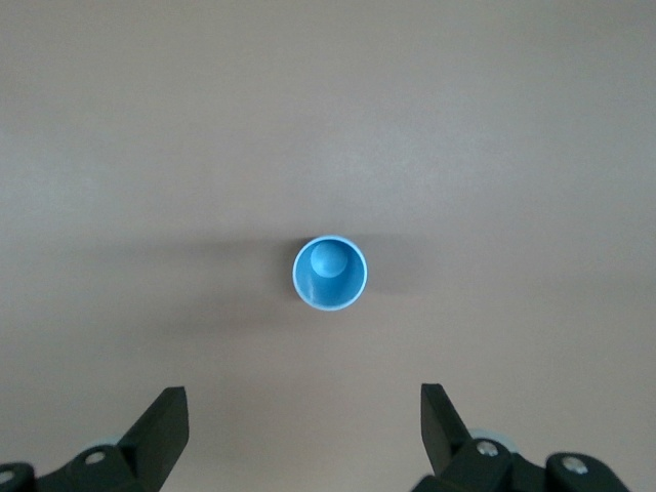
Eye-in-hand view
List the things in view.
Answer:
Blue cup, two black gripper fingers, plain pale surface
If you measured straight from pixel (375, 88) to pixel (429, 62) with a ruler, what would you get in meters? Round it. Return JSON.
Answer:
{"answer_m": 0.07}
Find the distance between the cup at pixel (330, 273) and pixel (231, 414). In meters, please. Round it. Return JSON.
Answer:
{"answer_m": 0.24}
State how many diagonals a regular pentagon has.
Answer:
A regular pentagon has five diagonals.
Please tell me the depth of the cup at pixel (330, 273) as seen from the camera. In meters, please. Round it. Return JSON.
Answer:
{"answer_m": 0.51}
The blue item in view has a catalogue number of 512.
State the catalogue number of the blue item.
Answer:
The catalogue number of the blue item is 512.
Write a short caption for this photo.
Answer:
Blue cup below a robot gripper
How far is pixel (231, 414) from where the picture was taken in meters? Round it. Return JSON.
Answer:
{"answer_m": 0.54}
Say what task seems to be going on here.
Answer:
Possibly reaching to pick something up
